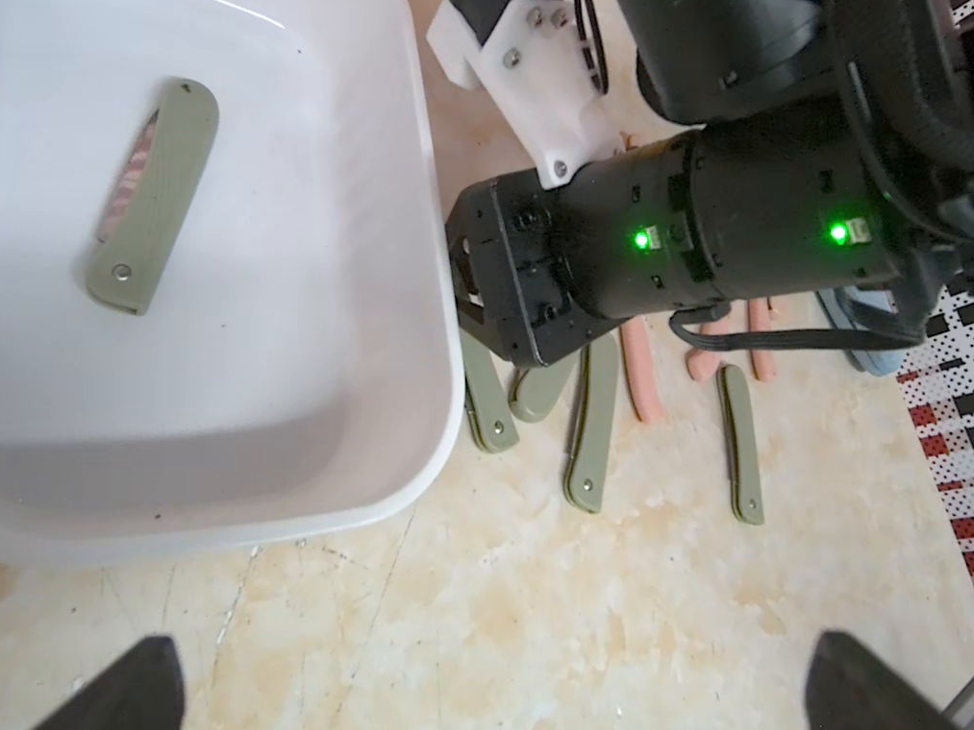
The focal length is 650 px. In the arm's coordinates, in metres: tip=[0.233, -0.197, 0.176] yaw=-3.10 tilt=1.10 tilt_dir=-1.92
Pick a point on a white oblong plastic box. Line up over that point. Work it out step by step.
White oblong plastic box: pixel (68, 430)
Where the gripper would land: (188, 672)
Gap right in the image ≈ -0.052 m
Gap up in the image ≈ 0.066 m
Image right, in the arm's axes = (cos(yaw), sin(yaw)) = (cos(-3.10), sin(-3.10)) = (-0.999, -0.042)
Image up, in the arm's axes = (-sin(yaw), cos(yaw)) = (0.042, -0.999)
Move = gap right * image right + gap up * image up = -0.052 * (-0.999, -0.042) + 0.066 * (0.042, -0.999) = (0.055, -0.064) m
Goal = tip + move = (0.233, -0.197) + (0.055, -0.064) = (0.288, -0.261) m
Length of the move = sqrt(0.055^2 + (-0.064)^2) = 0.084 m
Lined up already (within 0.02 m)? 0.084 >= 0.02, so no
